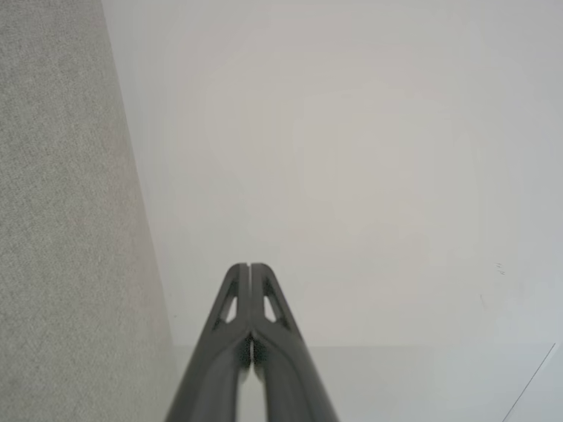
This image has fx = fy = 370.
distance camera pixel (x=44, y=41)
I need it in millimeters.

222 millimeters

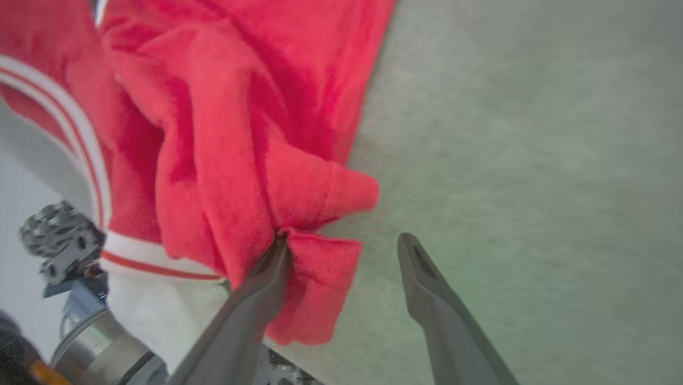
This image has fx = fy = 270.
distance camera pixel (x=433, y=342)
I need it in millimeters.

73 millimeters

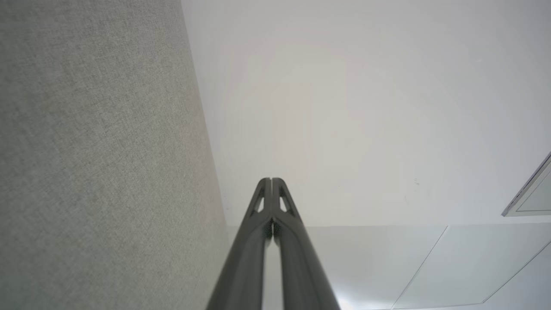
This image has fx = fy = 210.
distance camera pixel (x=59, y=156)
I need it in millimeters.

130 millimeters

